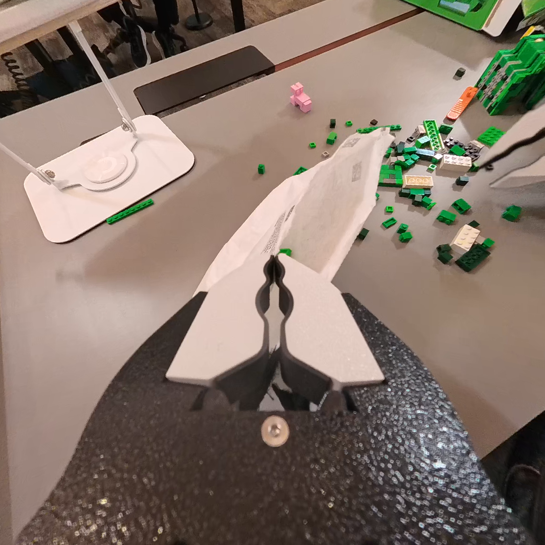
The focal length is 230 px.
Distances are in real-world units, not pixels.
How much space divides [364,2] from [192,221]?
64.3cm

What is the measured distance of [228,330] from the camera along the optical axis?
7.9 centimetres

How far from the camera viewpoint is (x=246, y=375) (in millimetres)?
69

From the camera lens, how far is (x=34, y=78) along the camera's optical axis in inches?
54.62

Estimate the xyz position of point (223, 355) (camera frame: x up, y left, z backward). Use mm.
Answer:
(-25, 15, -70)

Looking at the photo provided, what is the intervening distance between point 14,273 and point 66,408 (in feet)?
0.630

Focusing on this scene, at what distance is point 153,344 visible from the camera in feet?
0.241

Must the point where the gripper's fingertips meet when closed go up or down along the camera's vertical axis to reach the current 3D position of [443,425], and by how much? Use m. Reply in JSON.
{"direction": "down", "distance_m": 0.046}

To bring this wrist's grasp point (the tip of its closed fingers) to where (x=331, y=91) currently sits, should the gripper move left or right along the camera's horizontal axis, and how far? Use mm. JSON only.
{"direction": "right", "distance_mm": 101}

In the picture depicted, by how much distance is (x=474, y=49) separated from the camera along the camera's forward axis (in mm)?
407

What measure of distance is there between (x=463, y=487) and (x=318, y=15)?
752 mm

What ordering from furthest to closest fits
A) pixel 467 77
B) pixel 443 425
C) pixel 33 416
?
1. pixel 467 77
2. pixel 33 416
3. pixel 443 425

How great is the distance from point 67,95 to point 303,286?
0.628 metres

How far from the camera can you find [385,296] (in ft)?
0.800

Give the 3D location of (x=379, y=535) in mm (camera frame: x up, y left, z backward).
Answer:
(-43, -17, -37)

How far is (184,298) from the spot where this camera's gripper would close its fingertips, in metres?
0.157

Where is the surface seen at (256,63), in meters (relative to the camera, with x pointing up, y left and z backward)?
(0.400, 0.031, -0.437)

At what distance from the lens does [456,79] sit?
378 millimetres

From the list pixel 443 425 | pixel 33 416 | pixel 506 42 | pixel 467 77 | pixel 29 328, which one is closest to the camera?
pixel 443 425

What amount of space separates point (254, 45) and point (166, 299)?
53.8cm

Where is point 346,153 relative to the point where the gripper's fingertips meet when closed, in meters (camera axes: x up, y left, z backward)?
(0.060, -0.043, 0.011)

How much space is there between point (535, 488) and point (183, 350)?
38.7 cm

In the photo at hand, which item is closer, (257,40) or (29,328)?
(29,328)

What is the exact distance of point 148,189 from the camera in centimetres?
32.4

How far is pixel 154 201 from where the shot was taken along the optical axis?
1.044 feet

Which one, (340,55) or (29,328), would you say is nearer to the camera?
(29,328)

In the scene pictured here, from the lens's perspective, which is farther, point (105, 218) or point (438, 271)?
point (105, 218)
